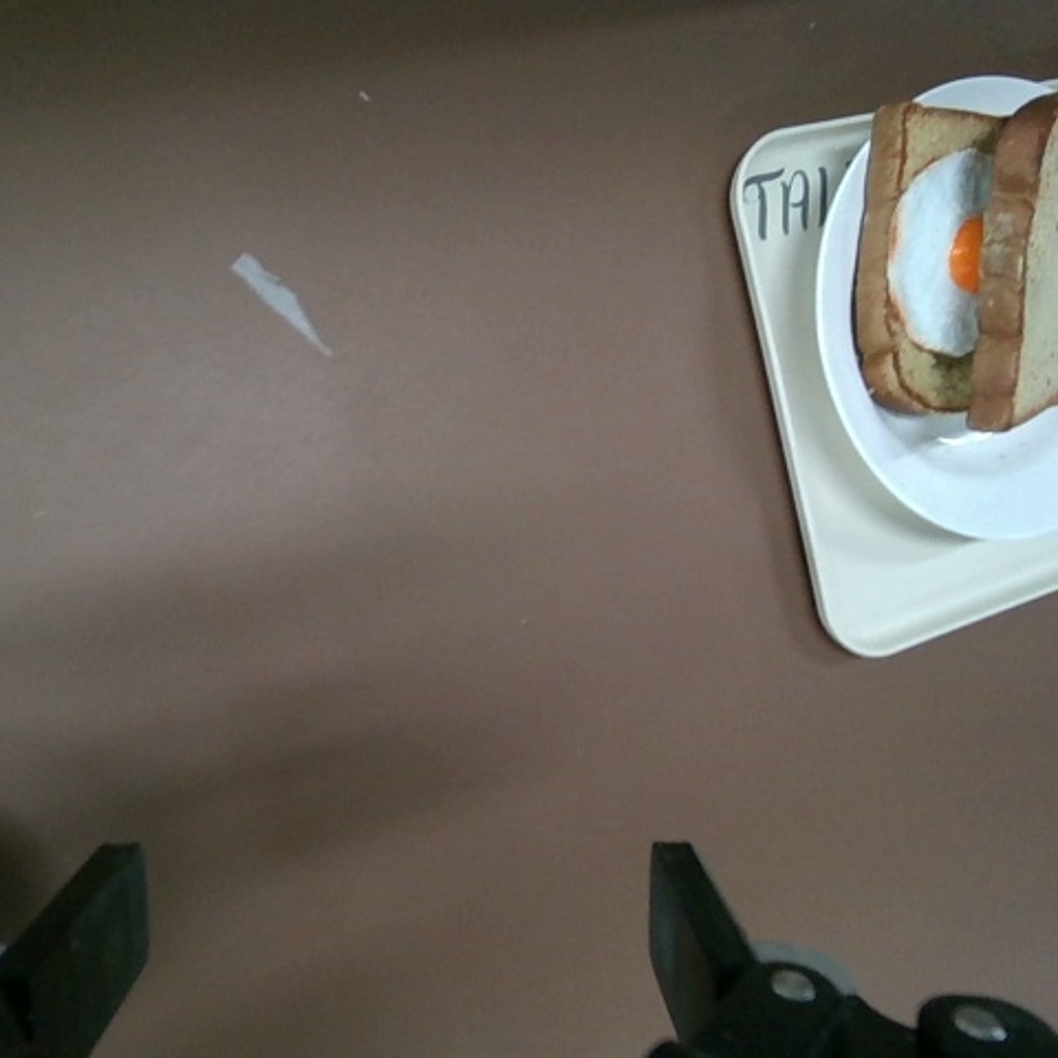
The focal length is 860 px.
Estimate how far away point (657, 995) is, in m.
0.410
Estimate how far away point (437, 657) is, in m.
0.376
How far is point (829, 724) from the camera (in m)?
0.433
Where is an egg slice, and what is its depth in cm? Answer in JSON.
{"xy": [935, 252], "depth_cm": 38.6}
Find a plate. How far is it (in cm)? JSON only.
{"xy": [1023, 483], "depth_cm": 44.1}
